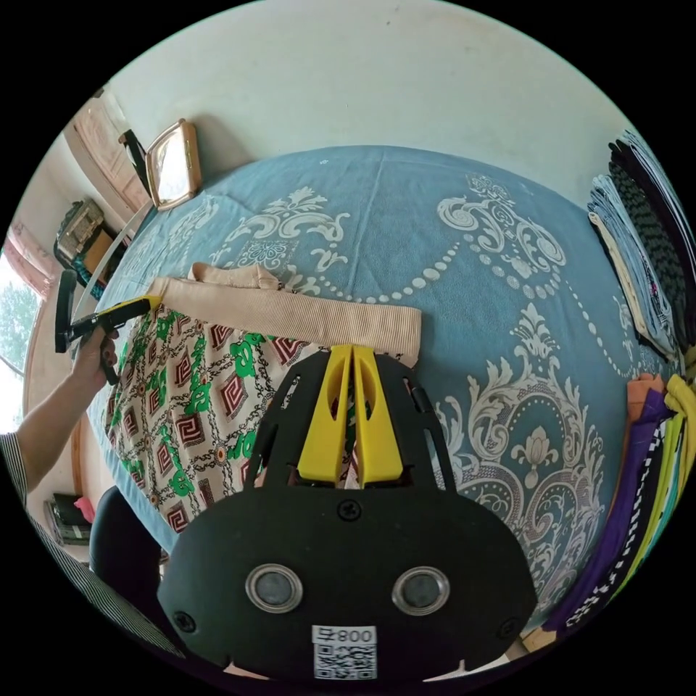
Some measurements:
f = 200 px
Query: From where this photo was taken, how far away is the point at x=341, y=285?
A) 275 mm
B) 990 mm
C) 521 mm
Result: A)
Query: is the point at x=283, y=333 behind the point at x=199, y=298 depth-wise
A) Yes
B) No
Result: B)
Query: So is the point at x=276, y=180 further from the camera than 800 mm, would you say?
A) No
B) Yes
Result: A)
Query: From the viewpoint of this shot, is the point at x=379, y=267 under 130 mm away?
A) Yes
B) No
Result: B)
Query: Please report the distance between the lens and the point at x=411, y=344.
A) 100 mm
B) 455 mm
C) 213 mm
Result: C)
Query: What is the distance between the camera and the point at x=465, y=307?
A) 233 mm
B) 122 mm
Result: A)
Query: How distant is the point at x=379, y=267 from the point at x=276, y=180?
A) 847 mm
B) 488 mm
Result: B)
